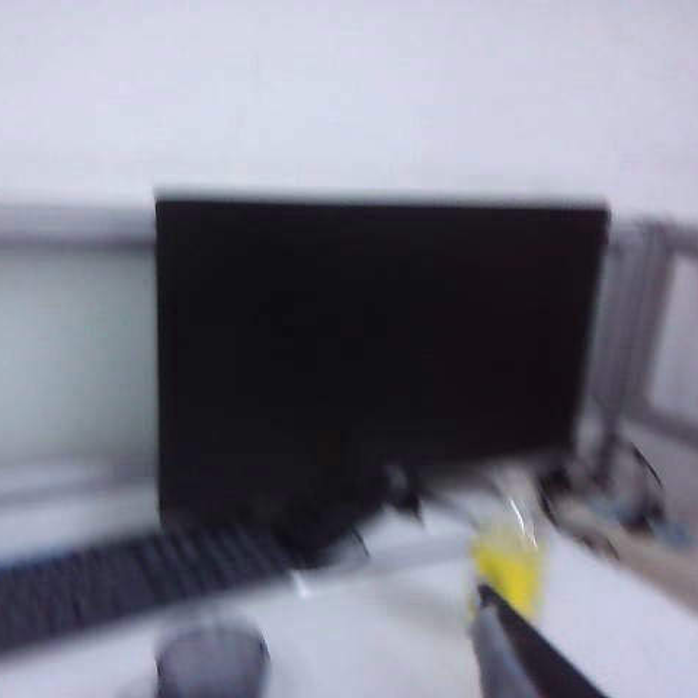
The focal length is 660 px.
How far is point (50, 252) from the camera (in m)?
0.640
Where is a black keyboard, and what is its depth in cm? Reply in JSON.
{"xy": [53, 596], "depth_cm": 62.0}
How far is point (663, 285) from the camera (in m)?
0.976
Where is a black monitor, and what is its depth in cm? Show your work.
Pixel: (343, 341)
Edges: (382, 205), (382, 470)
Apparent size = 470 - 205 = 265 px
Real size ≈ 29.1 cm
Distance from the camera = focal length × real size / apparent size = 660 × 29.1 / 265 = 72.5 cm
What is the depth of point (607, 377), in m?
1.036
